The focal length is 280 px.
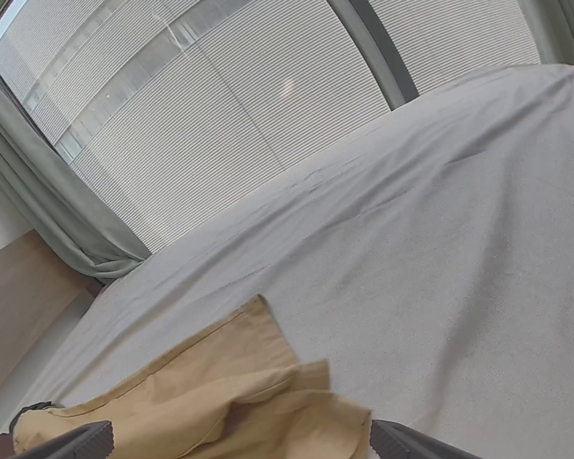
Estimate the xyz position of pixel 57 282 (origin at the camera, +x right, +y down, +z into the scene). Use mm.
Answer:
(-1029, 198, 967)

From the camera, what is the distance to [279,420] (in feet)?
0.481

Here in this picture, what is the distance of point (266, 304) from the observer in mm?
331

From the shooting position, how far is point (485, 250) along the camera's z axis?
0.740 ft

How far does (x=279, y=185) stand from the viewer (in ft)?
2.951

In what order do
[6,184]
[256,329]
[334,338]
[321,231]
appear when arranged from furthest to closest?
[6,184] → [321,231] → [256,329] → [334,338]

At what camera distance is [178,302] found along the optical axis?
19.21 inches

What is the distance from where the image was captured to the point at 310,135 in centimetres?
116.5

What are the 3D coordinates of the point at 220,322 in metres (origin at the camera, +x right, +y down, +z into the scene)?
(-0.087, 0.121, 0.340)

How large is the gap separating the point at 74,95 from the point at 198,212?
32.71 inches

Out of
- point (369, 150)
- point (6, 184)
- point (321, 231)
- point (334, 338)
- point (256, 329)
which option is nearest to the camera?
point (334, 338)

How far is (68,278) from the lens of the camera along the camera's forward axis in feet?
3.366

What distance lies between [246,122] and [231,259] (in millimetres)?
784

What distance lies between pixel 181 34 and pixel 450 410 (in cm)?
136.1

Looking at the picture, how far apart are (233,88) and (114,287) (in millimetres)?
990

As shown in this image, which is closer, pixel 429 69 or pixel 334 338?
pixel 334 338

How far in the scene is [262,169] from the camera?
3.937 ft

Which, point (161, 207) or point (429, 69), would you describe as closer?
point (429, 69)

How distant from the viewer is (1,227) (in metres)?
0.862

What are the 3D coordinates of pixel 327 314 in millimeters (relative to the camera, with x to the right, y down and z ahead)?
(41, 82, 264)

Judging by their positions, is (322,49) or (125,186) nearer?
(322,49)

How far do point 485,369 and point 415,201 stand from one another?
0.256 meters

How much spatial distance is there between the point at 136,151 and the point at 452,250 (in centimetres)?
127.1
